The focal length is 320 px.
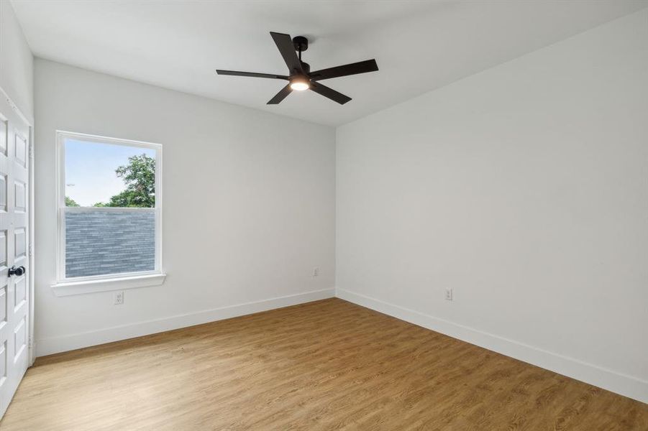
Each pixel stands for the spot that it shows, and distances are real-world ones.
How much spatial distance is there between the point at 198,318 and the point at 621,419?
3.87 metres

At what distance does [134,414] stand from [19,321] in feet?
4.08

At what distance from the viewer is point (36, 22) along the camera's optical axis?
242 cm

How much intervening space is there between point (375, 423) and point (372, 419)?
0.15 ft

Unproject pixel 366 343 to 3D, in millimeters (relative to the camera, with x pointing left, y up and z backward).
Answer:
(-440, -1332, -3281)

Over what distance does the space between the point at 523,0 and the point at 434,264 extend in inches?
100

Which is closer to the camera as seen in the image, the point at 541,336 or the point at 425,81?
the point at 541,336

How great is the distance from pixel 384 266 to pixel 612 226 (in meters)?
2.43

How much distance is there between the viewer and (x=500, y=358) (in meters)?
2.95

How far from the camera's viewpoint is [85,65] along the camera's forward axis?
308 centimetres

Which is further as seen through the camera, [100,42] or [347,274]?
[347,274]

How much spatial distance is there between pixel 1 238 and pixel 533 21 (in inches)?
159

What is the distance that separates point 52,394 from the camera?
233cm

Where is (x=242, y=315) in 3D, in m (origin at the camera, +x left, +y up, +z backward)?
(1.07, -1.31, -4.13)

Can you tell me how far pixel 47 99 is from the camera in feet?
9.75

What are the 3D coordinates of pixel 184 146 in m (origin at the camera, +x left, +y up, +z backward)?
(1.65, 0.82, -3.75)

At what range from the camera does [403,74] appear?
10.7 feet

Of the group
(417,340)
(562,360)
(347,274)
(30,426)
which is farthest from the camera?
(347,274)

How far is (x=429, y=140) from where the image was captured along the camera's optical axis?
12.4 ft

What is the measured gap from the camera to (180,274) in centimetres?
371

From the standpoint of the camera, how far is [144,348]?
3.13 m

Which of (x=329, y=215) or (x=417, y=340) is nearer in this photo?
(x=417, y=340)

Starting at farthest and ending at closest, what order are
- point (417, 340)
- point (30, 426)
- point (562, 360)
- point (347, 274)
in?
point (347, 274), point (417, 340), point (562, 360), point (30, 426)
